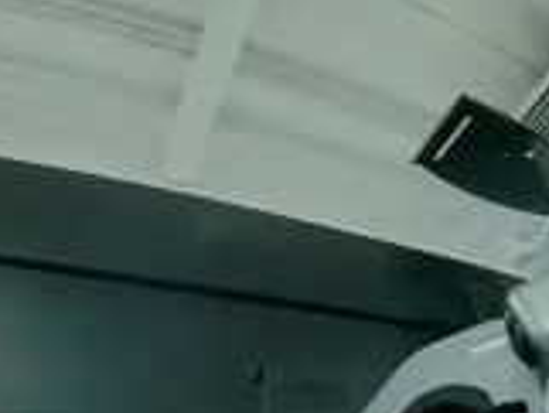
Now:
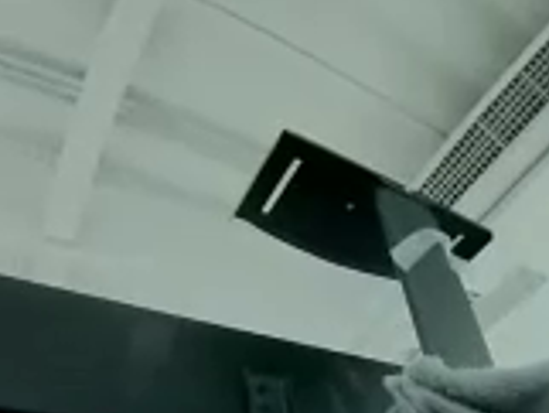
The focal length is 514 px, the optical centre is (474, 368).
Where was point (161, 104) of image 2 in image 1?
[276, 55]
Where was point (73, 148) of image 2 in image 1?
[196, 98]
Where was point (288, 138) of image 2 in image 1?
[463, 100]
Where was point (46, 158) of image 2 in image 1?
[165, 108]
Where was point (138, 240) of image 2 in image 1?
[251, 181]
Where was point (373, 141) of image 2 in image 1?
[471, 82]
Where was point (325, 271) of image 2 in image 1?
[423, 205]
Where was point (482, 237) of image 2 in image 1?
out of view
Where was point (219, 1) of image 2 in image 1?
out of view
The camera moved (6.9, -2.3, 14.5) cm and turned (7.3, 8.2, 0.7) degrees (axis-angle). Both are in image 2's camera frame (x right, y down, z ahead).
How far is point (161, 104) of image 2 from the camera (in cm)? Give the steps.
In image 1: (276, 55)
Lens distortion: too large to triangulate
Depth by eye ≈ 125.5 cm
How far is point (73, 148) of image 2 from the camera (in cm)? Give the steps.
In image 1: (196, 98)
Lens distortion: too large to triangulate
Depth by eye ≈ 112.2 cm
